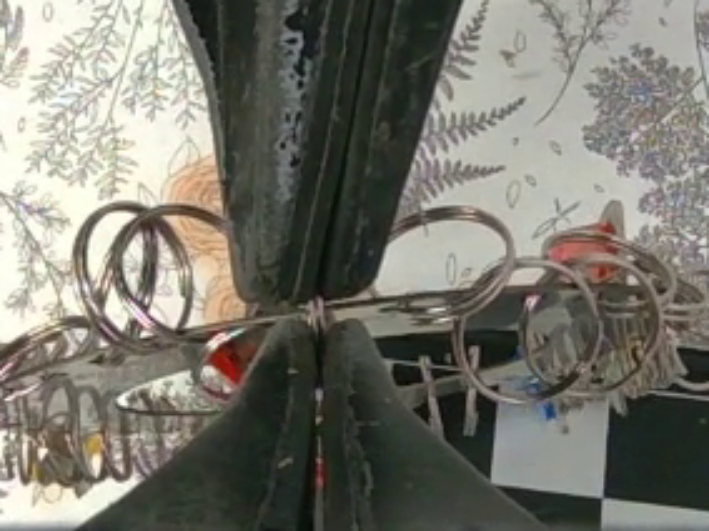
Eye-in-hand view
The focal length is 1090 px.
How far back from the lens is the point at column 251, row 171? 12.3 cm or so.
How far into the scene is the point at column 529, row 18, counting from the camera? 40.8 cm from the camera.
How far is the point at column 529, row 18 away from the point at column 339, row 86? Best guess: 31.1 cm.
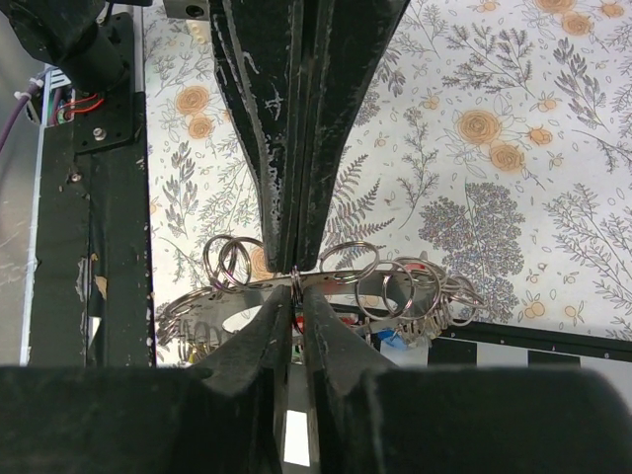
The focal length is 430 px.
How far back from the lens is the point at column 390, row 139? 42.4 cm or so.
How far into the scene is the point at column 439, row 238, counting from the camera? 38.0 cm from the camera.
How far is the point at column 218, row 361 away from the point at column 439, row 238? Best guess: 32.6 cm.
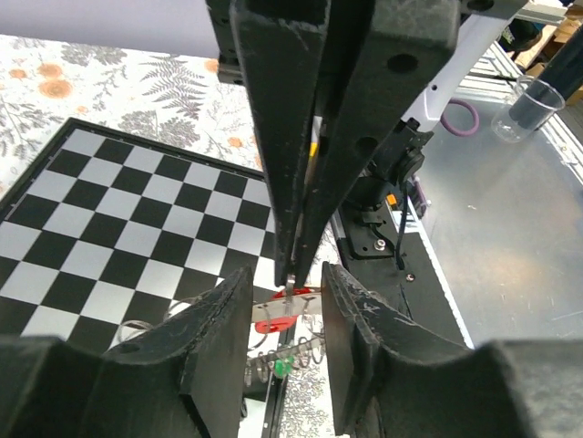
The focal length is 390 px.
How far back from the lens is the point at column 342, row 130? 11.6 cm or so.
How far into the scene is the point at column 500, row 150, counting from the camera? 69.8 cm from the camera.
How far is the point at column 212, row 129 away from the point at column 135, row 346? Best guess: 51.1 cm.
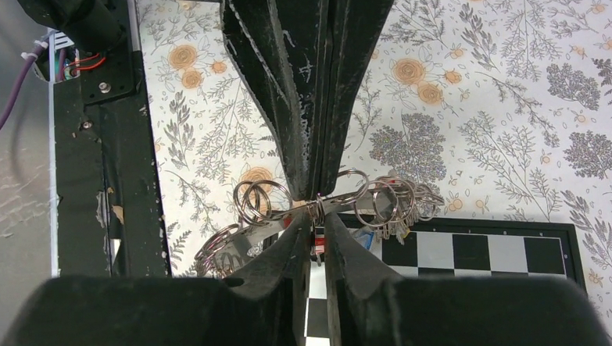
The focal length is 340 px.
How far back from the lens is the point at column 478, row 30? 43.9 cm or so.
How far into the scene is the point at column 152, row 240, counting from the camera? 38.7 cm from the camera.
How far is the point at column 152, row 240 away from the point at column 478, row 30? Best guess: 48.5 cm.
